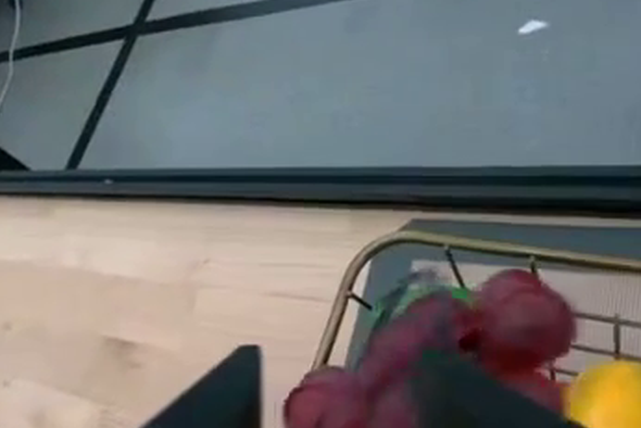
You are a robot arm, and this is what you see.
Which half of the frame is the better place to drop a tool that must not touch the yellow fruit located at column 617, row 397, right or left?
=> Left
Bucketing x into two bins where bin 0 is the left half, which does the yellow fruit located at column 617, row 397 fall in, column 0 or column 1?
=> Column 1
